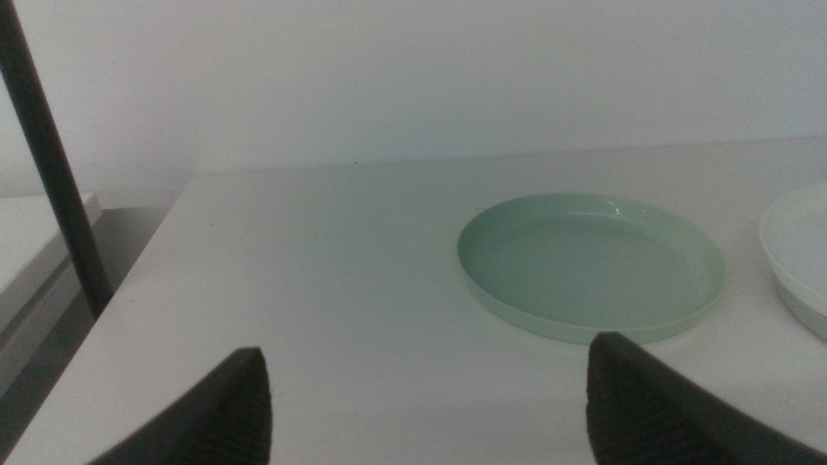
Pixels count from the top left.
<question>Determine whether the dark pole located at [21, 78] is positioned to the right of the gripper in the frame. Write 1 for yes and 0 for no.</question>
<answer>0</answer>
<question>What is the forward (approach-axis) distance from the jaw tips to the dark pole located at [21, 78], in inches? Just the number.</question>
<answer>10.1</answer>
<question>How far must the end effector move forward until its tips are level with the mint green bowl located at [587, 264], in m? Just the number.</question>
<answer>0.295</answer>
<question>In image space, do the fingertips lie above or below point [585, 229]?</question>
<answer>below</answer>
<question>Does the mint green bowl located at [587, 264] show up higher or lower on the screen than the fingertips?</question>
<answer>higher</answer>
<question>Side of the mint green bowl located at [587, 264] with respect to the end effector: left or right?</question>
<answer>right</answer>
